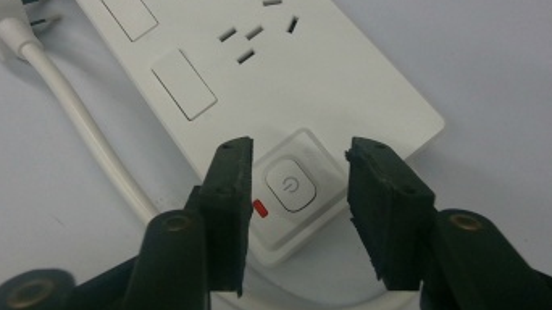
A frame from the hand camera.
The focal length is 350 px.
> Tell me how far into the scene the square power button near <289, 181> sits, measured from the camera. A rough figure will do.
Looking through the camera, the square power button near <289, 181> is about 12 centimeters away.
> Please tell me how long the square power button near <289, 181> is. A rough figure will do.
The object referred to as the square power button near <289, 181> is roughly 2 centimeters long.
